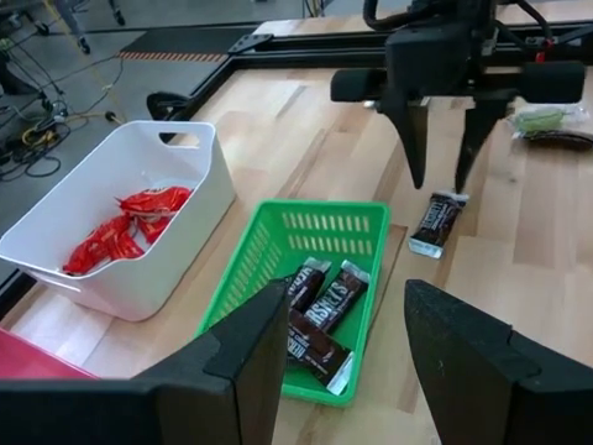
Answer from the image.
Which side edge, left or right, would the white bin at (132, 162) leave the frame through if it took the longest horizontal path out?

right

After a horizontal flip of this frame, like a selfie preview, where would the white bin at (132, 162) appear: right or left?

right

